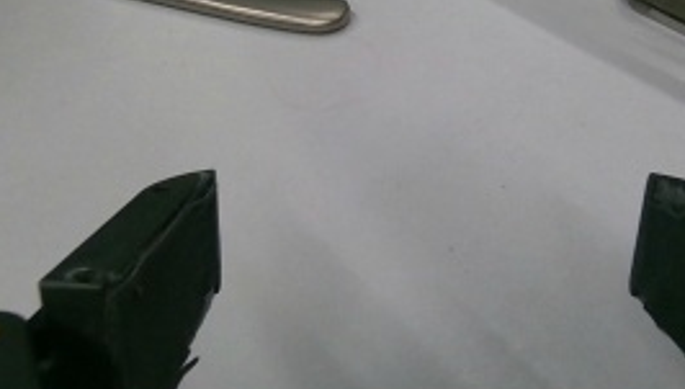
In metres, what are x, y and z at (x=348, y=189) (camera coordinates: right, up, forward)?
(0.002, 0.002, 0.160)

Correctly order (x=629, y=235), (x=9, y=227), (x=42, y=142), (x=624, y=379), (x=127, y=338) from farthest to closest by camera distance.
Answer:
(x=42, y=142) > (x=9, y=227) > (x=629, y=235) > (x=624, y=379) > (x=127, y=338)

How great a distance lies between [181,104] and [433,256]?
0.10m

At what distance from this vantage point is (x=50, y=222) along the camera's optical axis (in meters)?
0.17

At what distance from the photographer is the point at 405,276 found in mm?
142

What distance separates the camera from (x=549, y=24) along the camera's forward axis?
7.65 inches

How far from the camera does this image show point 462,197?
0.15m

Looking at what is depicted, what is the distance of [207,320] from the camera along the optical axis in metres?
0.14

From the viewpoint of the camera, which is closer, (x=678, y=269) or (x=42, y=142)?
(x=678, y=269)

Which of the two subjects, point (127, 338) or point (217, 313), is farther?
point (217, 313)

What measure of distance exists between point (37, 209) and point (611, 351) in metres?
0.16

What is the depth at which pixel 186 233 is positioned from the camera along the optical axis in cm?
8.1

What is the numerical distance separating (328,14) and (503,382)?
14.1cm

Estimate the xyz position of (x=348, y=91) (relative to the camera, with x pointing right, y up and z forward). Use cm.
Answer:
(0.2, 3.4, 18.5)

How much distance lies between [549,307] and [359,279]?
4.6 cm

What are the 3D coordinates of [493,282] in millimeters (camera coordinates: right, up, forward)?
(37, -21, 138)

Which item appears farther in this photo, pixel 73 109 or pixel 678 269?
pixel 73 109

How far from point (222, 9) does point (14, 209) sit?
0.10 metres

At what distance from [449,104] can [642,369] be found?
0.09 meters

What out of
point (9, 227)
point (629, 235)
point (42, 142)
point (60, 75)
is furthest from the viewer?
point (60, 75)

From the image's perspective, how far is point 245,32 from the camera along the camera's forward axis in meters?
0.21

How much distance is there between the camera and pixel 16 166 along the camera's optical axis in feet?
0.59

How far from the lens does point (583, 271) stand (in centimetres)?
13.6
